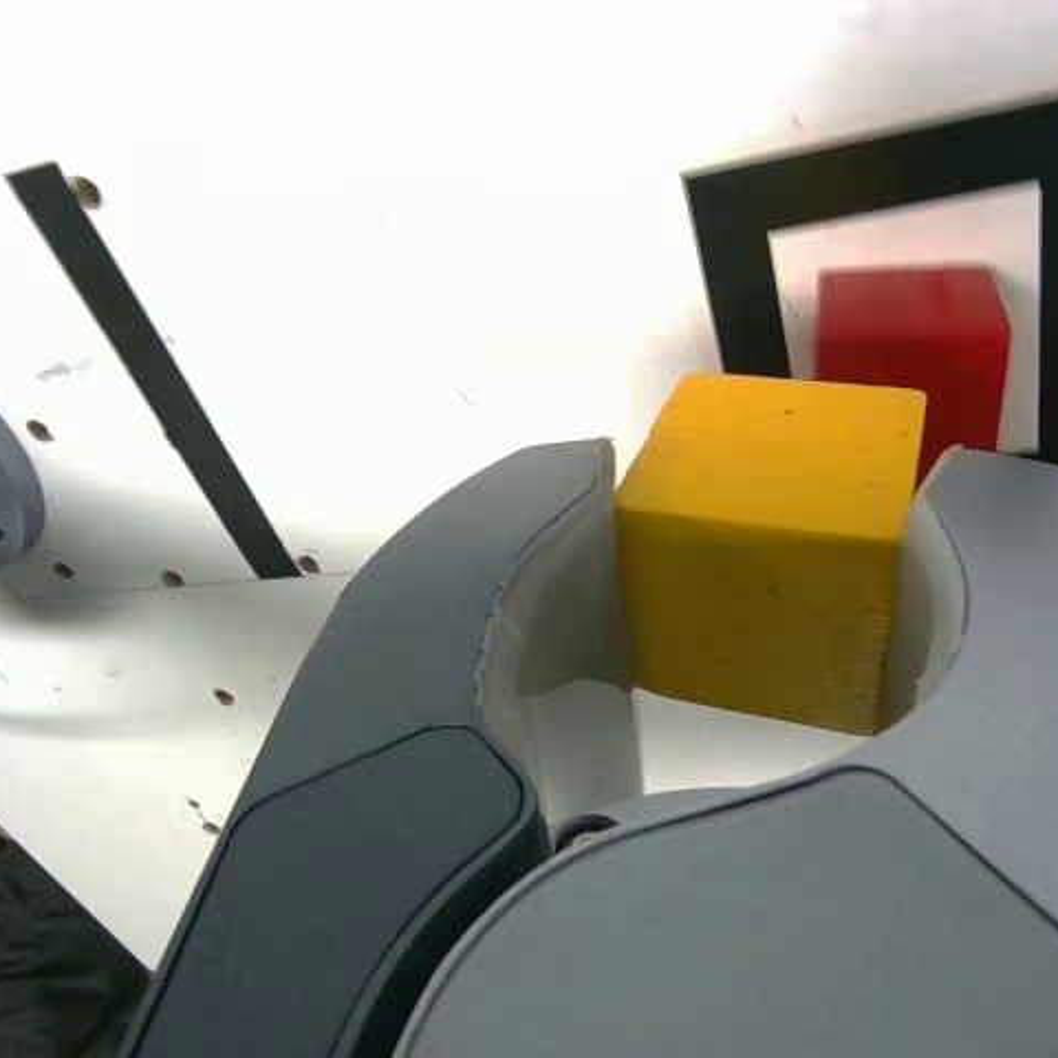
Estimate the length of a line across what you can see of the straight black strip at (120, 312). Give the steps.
True size: about 14.9 cm
Edges: (31, 168), (284, 576)
Apparent size = sqrt((284 - 31)^2 + (576 - 168)^2) = 480 px
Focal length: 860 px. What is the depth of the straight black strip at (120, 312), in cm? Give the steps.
Distance = focal length * true size / apparent size = 860 * 14.9 / 480 = 26.7 cm
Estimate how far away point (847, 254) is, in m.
0.210
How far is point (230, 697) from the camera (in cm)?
37.4
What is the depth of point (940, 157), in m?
0.193
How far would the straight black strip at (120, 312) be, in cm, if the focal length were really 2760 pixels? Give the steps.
Distance = focal length * true size / apparent size = 2760 * 14.9 / 480 = 85.7 cm
